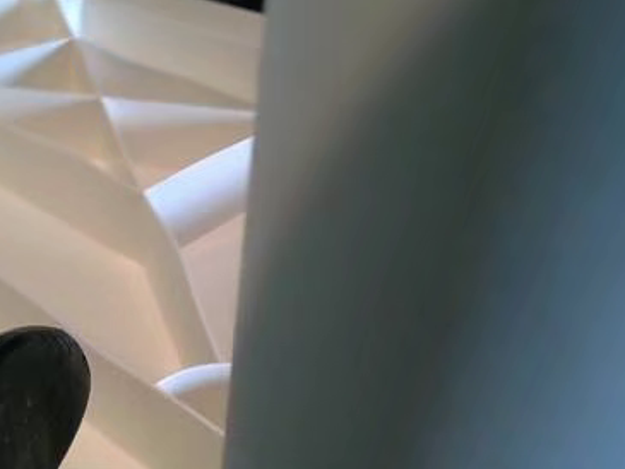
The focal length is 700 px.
- How distant is the surface at column 2, row 411 from the surface at column 555, row 245, in millimeters? Format: JSON
- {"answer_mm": 59}
- Checking: how far is the surface at column 43, row 445 from my camera right now, in millimeters? Format: JSON
- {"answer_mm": 76}
- What's the depth to the surface at column 380, row 396, in millimeters? Format: JSON
- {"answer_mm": 42}
